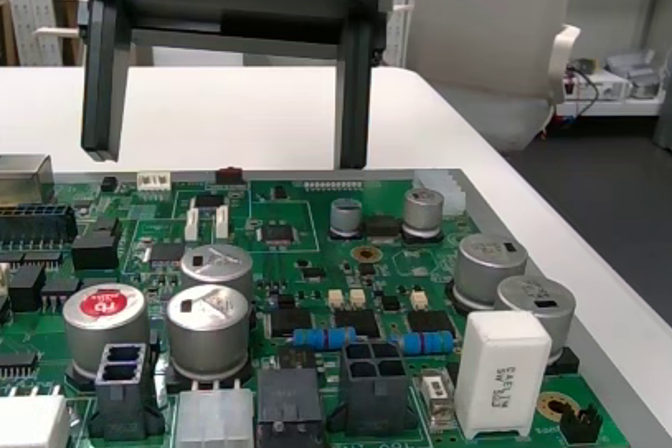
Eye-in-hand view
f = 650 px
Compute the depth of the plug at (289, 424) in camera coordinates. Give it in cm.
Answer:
~11.7 cm
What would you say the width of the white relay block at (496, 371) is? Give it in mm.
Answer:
~16 mm
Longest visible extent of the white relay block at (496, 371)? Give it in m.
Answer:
~0.026 m
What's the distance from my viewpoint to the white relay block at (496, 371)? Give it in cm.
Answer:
~12.4 cm
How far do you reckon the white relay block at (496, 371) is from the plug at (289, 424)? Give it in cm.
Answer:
~4.1 cm
